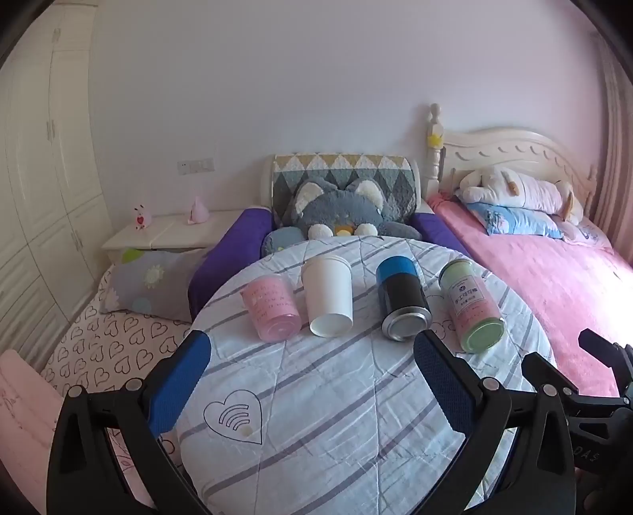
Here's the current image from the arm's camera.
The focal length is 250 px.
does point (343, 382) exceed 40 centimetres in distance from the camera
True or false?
False.
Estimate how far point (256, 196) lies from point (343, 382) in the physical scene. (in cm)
111.3 centimetres.
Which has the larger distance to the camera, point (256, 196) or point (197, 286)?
Point (256, 196).
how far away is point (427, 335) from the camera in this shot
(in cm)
9.9 centimetres.
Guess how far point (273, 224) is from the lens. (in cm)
106.1 centimetres.
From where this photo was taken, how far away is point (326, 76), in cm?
95.2 centimetres.
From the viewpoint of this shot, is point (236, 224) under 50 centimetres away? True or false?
False.
